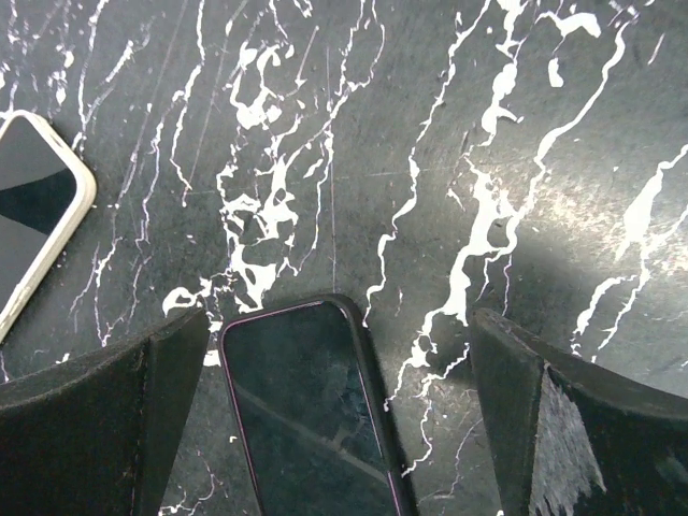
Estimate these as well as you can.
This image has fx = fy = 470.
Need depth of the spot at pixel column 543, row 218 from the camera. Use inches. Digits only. 7.4
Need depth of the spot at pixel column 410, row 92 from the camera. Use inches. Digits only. 8.2
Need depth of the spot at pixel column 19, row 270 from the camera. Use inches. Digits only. 11.3
